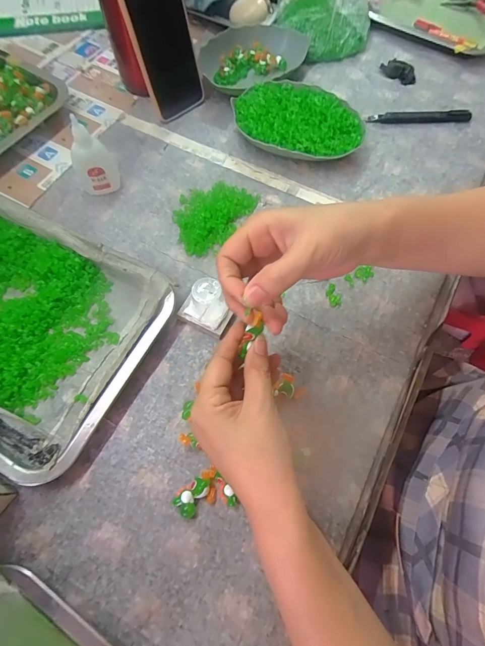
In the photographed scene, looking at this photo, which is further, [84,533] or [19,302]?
[19,302]

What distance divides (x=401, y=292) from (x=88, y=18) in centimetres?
62.7

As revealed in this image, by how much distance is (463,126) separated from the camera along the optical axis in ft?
1.541

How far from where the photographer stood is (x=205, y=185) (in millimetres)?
426

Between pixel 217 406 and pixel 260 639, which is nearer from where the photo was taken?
pixel 217 406

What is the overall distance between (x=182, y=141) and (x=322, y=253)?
12.88 inches

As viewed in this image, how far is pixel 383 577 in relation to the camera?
1.154 ft

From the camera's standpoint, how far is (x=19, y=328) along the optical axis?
332 mm

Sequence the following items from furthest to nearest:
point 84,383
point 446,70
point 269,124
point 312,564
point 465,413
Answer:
point 446,70 → point 269,124 → point 465,413 → point 84,383 → point 312,564

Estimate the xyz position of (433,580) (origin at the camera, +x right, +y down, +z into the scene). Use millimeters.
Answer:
(168, 226, 304)

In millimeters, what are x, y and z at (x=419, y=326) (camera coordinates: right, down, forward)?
(181, 4, 355)

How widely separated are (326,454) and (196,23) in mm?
651

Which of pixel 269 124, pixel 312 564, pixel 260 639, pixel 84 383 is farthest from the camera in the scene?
pixel 269 124

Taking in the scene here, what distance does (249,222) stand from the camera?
0.769 ft

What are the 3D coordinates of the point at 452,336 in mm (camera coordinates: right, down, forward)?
(676, 43, 1112)

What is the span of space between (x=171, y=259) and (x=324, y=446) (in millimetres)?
246

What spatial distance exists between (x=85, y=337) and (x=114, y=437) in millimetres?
100

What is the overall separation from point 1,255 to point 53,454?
21.5cm

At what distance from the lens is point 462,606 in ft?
0.729

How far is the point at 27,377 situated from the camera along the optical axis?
31.9 cm

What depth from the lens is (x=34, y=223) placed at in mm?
371

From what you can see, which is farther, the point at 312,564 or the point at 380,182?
the point at 380,182

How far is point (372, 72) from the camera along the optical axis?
1.688ft
